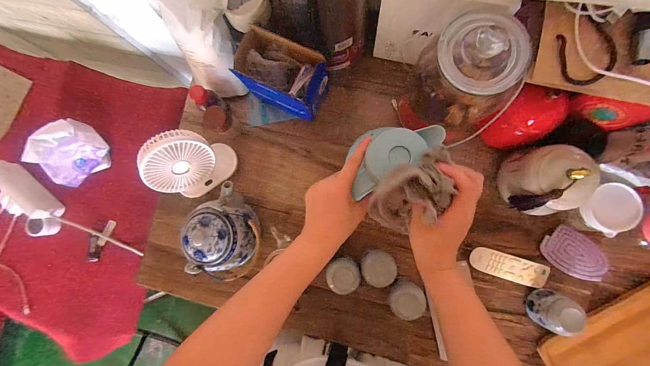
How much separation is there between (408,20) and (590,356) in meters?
0.689

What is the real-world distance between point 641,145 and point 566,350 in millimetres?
378

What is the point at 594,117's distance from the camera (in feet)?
1.566

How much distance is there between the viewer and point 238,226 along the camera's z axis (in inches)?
20.59

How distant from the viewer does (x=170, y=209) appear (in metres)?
0.623

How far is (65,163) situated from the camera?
0.691m

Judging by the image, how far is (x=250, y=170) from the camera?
0.602 meters

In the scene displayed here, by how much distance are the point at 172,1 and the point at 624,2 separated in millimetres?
629

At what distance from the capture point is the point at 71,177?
715 mm

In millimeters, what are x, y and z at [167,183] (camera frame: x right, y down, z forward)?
(-285, 0, 507)

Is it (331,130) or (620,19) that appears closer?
(620,19)

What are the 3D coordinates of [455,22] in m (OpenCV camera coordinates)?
(0.173, -0.212, 0.371)

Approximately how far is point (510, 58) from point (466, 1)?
0.114 m

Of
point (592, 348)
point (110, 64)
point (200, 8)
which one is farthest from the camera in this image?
point (110, 64)

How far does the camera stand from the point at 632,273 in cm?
52.7

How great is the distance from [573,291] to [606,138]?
282mm

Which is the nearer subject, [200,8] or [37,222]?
[200,8]

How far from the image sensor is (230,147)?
23.44 inches

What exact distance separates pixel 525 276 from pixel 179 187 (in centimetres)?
67.8

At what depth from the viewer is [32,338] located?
1367mm

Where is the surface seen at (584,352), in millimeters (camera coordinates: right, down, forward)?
(476, 311, 514)

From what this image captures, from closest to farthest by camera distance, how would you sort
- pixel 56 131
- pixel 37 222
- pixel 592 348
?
pixel 592 348
pixel 56 131
pixel 37 222

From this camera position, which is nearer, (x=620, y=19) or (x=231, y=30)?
(x=620, y=19)
